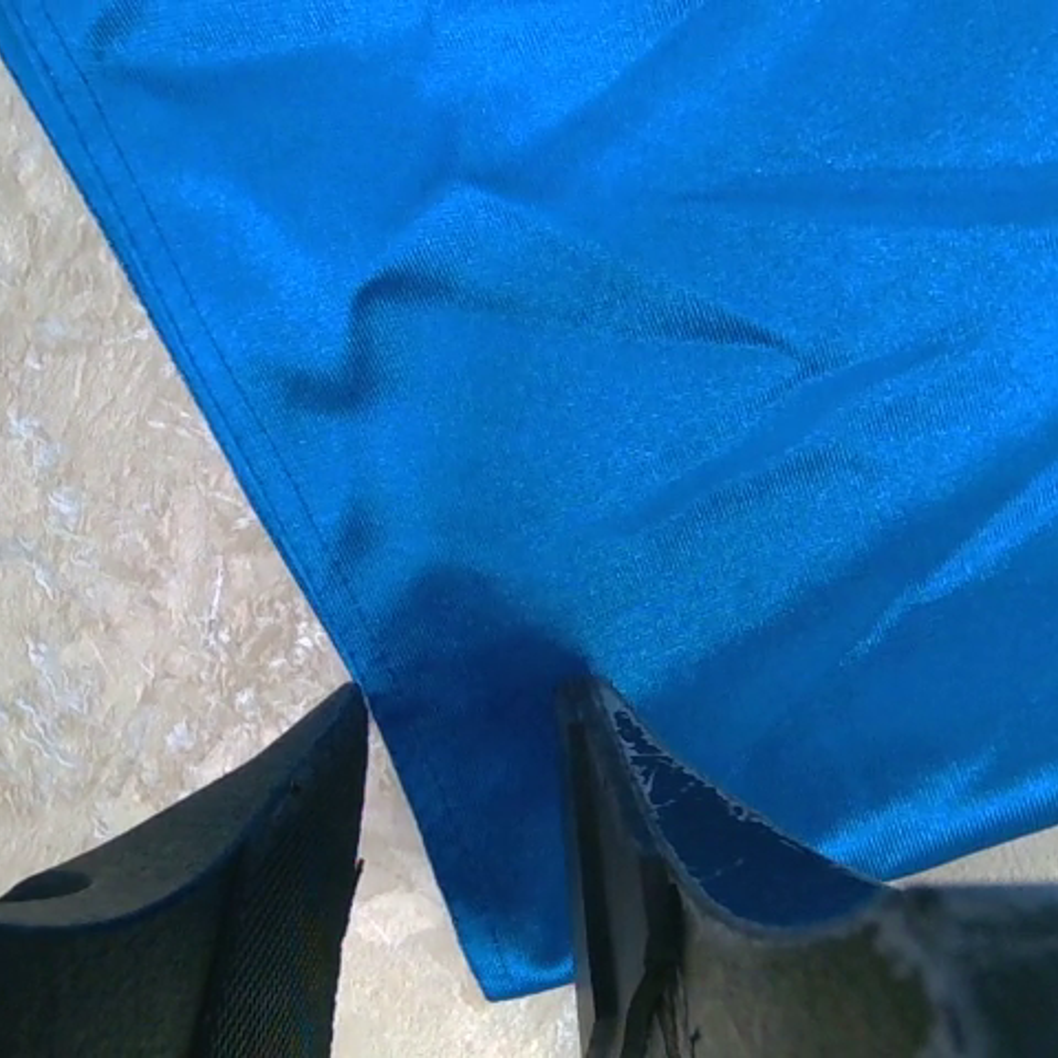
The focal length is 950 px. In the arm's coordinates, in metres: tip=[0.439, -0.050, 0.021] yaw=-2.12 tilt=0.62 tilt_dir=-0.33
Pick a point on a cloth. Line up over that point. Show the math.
Cloth: pixel (812, 364)
Where the gripper would land: (482, 686)
Error right in the image ~ 0.049 m
Error up in the image ~ 0.052 m
Image right, in the arm's axes = (cos(yaw), sin(yaw)) = (cos(-2.12), sin(-2.12)) = (-0.522, -0.853)
Image up, in the arm's axes = (-sin(yaw), cos(yaw)) = (0.853, -0.522)
Move = error right * image right + error up * image up = 0.049 * (-0.522, -0.853) + 0.052 * (0.853, -0.522) = (0.019, -0.069) m
New position = tip + move = (0.439, -0.050) + (0.019, -0.069) = (0.458, -0.119) m
Length of the move = sqrt(0.019**2 + (-0.069)**2) = 0.072 m
Lined up before the move (within 0.02 m)? 0.072 >= 0.02, so no
